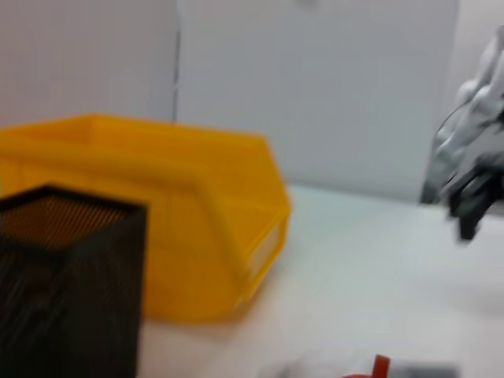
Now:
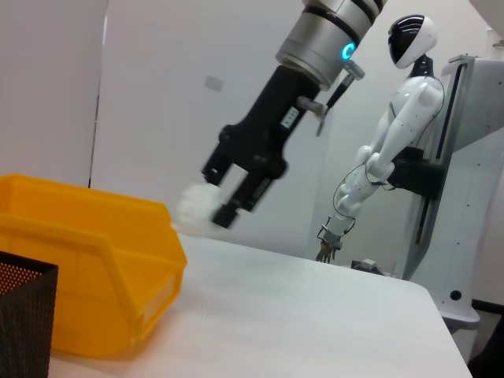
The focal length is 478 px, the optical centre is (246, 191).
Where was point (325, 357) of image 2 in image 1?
[475, 322]
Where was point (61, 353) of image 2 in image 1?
[156, 312]
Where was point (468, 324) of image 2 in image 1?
out of view
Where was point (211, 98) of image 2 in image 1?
[304, 21]
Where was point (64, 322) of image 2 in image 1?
[158, 276]
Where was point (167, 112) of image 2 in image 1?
[254, 42]
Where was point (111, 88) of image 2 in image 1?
[191, 20]
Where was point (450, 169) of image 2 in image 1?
out of view
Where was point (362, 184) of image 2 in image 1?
[467, 126]
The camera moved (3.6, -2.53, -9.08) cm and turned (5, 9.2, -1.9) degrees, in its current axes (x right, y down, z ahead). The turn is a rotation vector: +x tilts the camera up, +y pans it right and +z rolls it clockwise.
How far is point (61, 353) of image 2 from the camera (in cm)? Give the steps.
Match in image 1: (156, 312)
Lens distortion: small
Without the rotation = (156, 312) rotated by (-5, -9.2, 1.9) degrees = (65, 360)
Parallax in y = 360 − 353 = 7 px, too small to triangulate
Estimated depth ≈ 43.5 cm
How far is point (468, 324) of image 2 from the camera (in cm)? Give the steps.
Match in image 1: out of view, so can't triangulate
Estimated depth ≈ 198.9 cm
